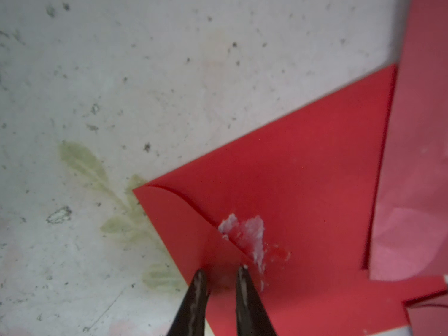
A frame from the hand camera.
**Question:** Side offset from my fingertips to the red envelope at (x=294, y=166), in centimeters?
**Answer:** right 2.8 centimeters

**Question:** how far do the fingers have to go forward to get to the red envelope at (x=294, y=166)
Use centimeters.
**Answer:** 0.6 centimeters

